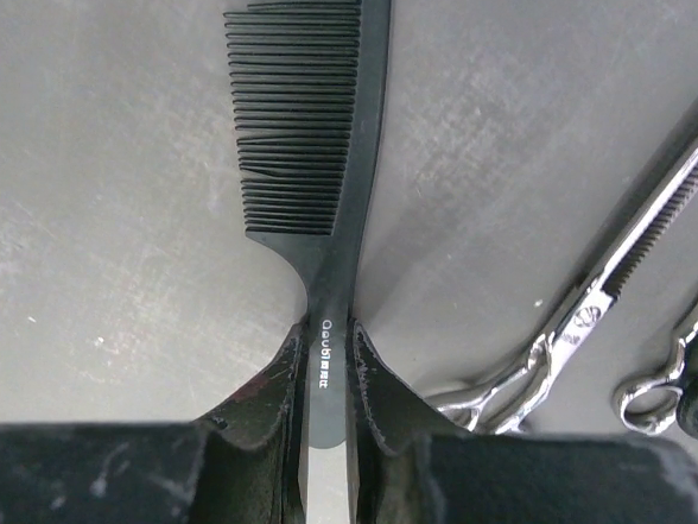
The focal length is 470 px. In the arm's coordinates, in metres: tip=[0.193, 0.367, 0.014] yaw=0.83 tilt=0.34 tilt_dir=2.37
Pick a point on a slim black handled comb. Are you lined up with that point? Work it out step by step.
Slim black handled comb: pixel (308, 39)
Going straight down, the gripper lands at: (331, 330)
Offset right in the image ~ -0.005 m
Offset up in the image ~ 0.084 m
Image right, in the arm's axes = (cos(yaw), sin(yaw)) = (cos(0.83), sin(0.83)) = (0.675, 0.738)
Image up, in the arm's axes = (-sin(yaw), cos(yaw)) = (-0.738, 0.675)
Move = offset right * image right + offset up * image up = -0.005 * (0.675, 0.738) + 0.084 * (-0.738, 0.675) = (-0.065, 0.053) m
New position = tip + move = (0.193, 0.367) + (-0.065, 0.053) = (0.128, 0.420) m
Distance to move = sqrt((-0.065)**2 + 0.053**2) = 0.084 m
Lined up (within 0.02 m)? 0.084 >= 0.02, so no
